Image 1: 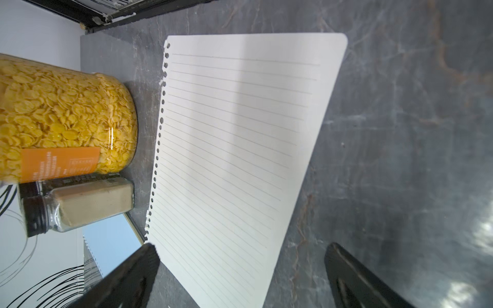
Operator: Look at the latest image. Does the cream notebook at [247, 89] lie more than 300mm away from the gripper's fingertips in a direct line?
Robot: Nope
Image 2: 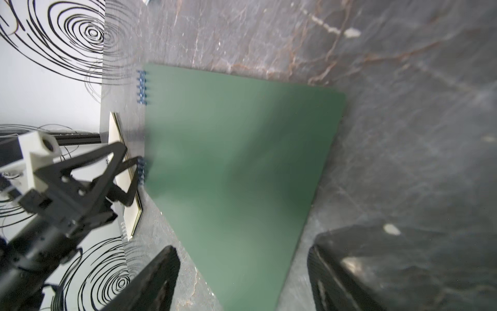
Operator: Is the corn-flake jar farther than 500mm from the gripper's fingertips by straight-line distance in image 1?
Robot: Nope
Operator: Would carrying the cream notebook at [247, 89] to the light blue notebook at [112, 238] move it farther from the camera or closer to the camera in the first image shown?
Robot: farther
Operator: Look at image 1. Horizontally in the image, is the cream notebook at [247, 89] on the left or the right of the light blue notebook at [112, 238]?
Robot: right
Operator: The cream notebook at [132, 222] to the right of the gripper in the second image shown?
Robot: Nope
